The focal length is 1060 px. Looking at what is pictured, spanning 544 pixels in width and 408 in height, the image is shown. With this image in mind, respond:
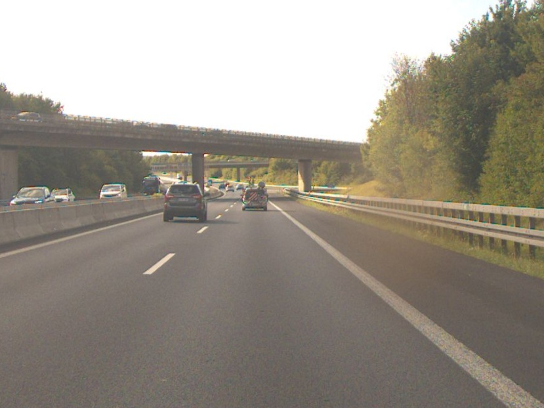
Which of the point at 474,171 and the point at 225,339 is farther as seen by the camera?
the point at 474,171

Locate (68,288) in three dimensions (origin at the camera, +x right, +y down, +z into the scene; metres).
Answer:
(-3.15, 1.24, 16.45)

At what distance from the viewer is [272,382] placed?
864 centimetres

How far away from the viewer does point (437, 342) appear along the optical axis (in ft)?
35.3

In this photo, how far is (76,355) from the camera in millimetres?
9725

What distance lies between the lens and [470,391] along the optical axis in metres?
8.37

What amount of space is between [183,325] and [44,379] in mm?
3725

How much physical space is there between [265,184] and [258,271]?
54.4 m

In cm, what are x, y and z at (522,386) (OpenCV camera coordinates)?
(200, 139, 847)

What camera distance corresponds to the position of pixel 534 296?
15580 millimetres

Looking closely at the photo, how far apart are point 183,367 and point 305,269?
11218mm

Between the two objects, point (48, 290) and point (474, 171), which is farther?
point (474, 171)

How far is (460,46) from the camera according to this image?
5216 cm

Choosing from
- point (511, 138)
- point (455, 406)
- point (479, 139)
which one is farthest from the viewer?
point (479, 139)

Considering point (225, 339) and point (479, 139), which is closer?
point (225, 339)

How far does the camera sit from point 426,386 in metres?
8.41

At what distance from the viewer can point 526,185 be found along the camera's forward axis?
1462 inches

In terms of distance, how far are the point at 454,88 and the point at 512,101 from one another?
5.46 metres

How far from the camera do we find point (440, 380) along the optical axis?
8.70m

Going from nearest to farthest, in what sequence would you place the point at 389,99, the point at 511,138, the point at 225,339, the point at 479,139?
the point at 225,339, the point at 511,138, the point at 479,139, the point at 389,99

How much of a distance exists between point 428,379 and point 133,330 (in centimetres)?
398

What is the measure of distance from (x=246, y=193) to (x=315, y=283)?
55.7m

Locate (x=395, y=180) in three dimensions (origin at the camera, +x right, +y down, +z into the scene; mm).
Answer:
(8116, -1487, 69611)
